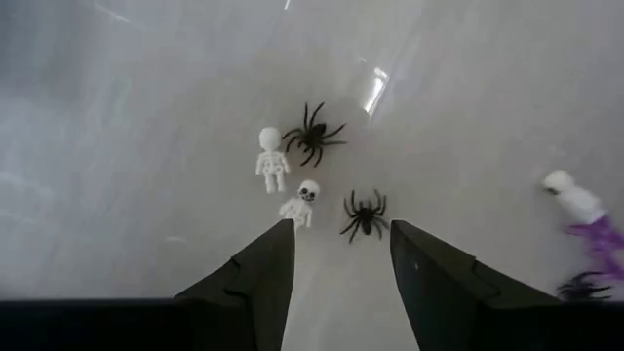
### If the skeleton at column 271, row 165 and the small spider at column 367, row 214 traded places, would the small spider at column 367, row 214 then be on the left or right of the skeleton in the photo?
Left

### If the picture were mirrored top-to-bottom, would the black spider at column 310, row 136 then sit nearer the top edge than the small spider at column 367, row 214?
No

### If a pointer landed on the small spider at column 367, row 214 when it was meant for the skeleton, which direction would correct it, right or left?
Left

